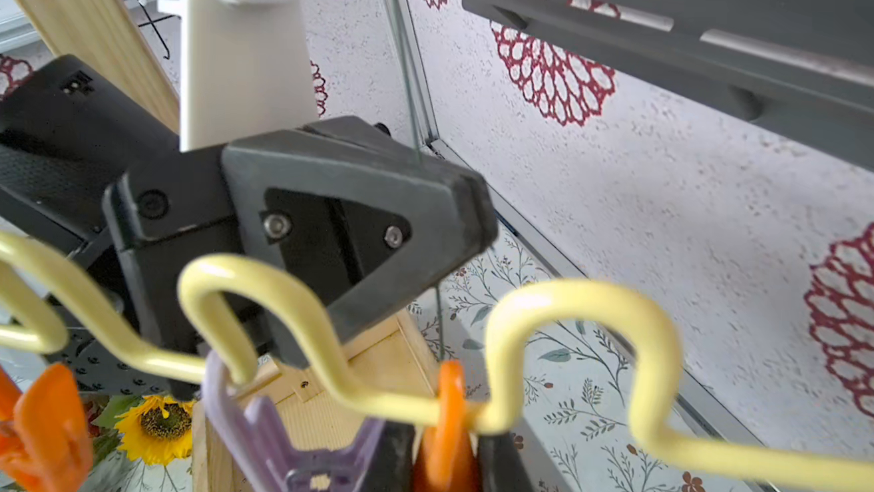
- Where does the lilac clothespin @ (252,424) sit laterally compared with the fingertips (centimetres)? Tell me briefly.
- Around 4.9 centimeters left.
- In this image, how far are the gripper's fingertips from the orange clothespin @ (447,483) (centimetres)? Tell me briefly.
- approx 1.9 centimeters
